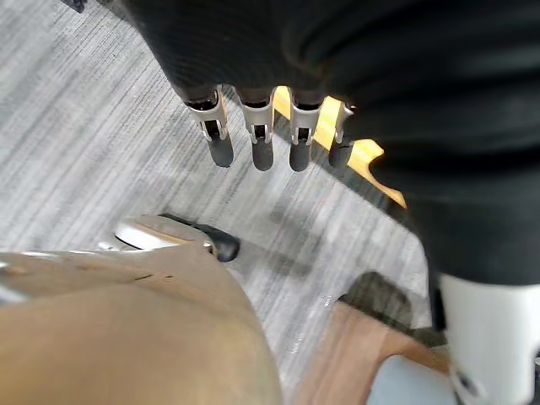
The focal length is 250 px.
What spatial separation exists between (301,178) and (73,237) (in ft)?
1.580

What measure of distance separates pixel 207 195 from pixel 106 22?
1.331 ft

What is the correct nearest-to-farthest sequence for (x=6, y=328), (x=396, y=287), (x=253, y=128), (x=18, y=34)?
1. (x=6, y=328)
2. (x=253, y=128)
3. (x=18, y=34)
4. (x=396, y=287)

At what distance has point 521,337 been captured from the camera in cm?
5.6

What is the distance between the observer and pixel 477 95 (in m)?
0.044

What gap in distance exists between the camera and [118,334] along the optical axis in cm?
9.6

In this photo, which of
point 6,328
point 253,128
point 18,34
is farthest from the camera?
point 18,34

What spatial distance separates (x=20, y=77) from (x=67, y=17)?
151mm

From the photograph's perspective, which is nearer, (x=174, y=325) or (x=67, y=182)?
(x=174, y=325)

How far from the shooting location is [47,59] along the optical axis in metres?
0.486

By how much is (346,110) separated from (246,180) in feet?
1.579

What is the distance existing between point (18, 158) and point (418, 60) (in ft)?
2.159

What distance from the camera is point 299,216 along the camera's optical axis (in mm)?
610

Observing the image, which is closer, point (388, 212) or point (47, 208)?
point (47, 208)

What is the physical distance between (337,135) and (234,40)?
0.091m

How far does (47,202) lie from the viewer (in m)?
0.475

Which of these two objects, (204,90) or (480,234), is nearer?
(480,234)

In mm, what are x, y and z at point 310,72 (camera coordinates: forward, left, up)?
(71, -9, 39)

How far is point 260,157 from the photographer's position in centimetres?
18.2

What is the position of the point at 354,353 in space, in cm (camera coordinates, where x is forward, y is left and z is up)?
(49.1, -14.7, -27.1)

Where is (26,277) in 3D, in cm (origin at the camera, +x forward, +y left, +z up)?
(10.2, 10.1, -2.6)

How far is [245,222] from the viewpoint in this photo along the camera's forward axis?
1.875ft

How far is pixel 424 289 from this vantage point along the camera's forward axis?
0.722 meters
